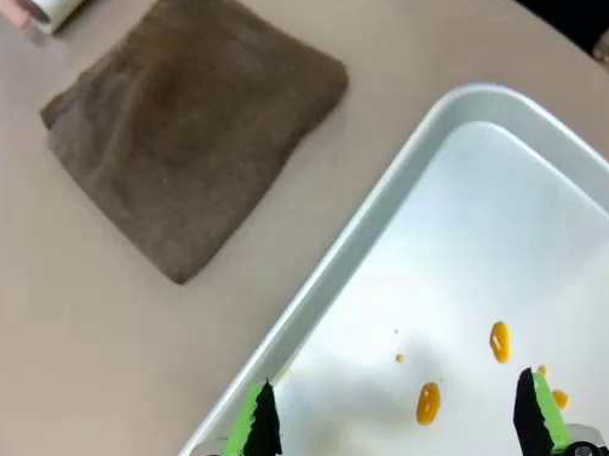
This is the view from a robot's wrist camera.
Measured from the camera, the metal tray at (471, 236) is twenty-five centimetres away.
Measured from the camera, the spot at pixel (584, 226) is twenty-five centimetres away.
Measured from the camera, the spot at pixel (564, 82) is twenty-seven centimetres away.
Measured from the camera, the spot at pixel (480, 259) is twenty-five centimetres away.
